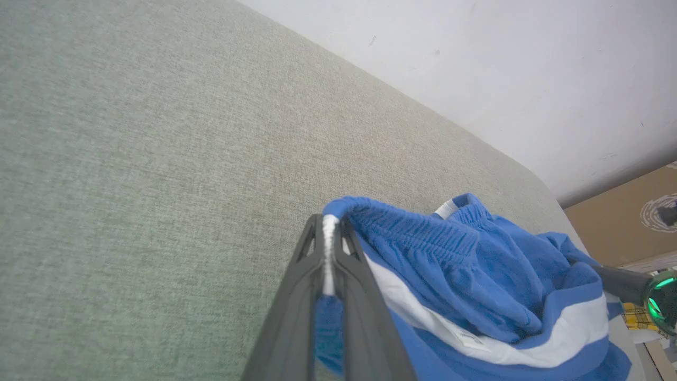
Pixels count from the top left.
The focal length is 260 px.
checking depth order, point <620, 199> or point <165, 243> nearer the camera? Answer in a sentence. Point <165, 243> sits closer.
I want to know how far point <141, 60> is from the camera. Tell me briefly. Looks like 0.168 m.
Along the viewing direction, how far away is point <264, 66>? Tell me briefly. 0.232 m.
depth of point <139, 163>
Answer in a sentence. The depth is 0.135 m.
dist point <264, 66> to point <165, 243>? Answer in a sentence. It comes to 0.179 m.
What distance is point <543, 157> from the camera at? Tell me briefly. Somewhere near 0.787 m.
